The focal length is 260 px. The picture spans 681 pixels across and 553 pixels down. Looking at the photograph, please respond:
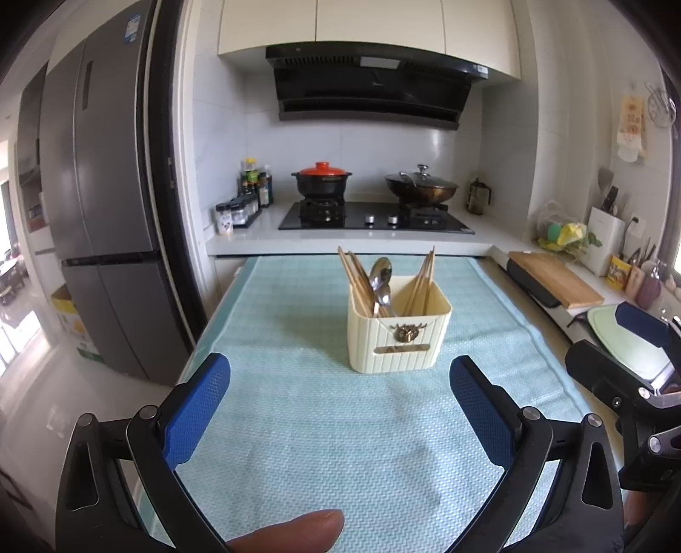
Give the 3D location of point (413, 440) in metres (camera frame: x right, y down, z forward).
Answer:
(0.108, 0.228, 0.316)

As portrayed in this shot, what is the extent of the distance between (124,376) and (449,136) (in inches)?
92.34

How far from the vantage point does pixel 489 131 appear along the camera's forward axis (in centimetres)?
103.7

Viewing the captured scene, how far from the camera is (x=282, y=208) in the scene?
3.835 ft

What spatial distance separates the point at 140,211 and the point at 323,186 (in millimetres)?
694

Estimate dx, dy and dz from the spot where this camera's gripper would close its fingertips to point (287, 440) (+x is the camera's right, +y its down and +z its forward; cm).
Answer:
(-7.2, 19.2, 19.1)

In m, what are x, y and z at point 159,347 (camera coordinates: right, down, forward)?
(-0.825, 0.306, 0.985)

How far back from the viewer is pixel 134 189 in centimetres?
64.9

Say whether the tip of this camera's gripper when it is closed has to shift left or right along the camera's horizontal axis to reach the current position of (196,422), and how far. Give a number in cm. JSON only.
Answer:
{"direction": "left", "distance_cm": 5.1}

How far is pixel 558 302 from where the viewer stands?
0.499 m

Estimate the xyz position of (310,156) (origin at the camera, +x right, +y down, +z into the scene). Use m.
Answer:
(-0.138, -0.627, 1.210)

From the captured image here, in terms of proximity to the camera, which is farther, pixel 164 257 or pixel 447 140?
pixel 447 140

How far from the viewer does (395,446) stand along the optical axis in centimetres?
31.3

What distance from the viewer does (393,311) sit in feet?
1.531

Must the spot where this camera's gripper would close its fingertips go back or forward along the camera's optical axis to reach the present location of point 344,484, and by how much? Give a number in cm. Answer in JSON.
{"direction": "forward", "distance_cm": 13.2}

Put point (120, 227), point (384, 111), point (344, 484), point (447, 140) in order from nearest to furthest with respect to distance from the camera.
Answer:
point (344, 484)
point (120, 227)
point (384, 111)
point (447, 140)

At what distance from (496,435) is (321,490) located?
296mm

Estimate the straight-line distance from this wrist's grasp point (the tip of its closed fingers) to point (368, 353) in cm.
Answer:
29.4

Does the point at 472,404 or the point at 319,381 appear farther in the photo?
the point at 319,381

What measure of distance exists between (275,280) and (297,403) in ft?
1.309

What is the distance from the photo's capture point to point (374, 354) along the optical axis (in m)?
0.412

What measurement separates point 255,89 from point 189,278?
98.4 centimetres

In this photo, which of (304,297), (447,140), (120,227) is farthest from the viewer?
(447,140)

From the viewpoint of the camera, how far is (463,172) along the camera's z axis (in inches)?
48.80

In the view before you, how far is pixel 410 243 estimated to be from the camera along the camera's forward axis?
2.724ft

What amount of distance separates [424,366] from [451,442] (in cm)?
15.4
